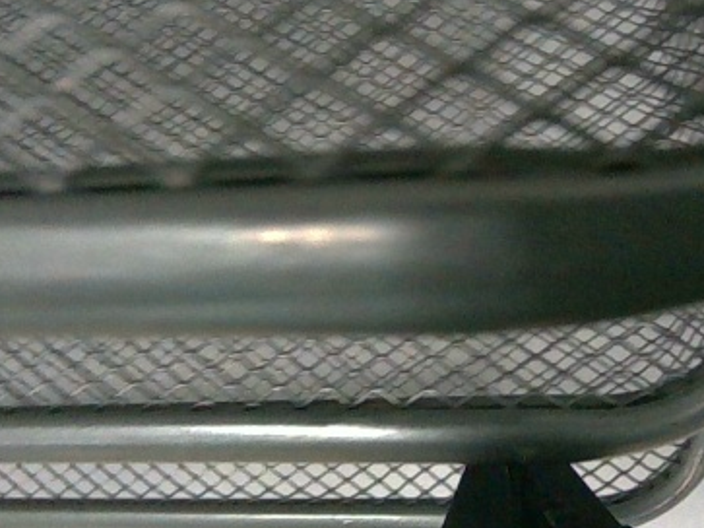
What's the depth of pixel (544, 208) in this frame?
About 6.0 cm.
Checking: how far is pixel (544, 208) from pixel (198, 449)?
About 5.4 cm, straight-line.
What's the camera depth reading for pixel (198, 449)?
Its depth is about 9.3 cm.
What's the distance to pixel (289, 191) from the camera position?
6.4 cm, roughly.
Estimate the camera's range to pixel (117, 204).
6.7 cm or so.
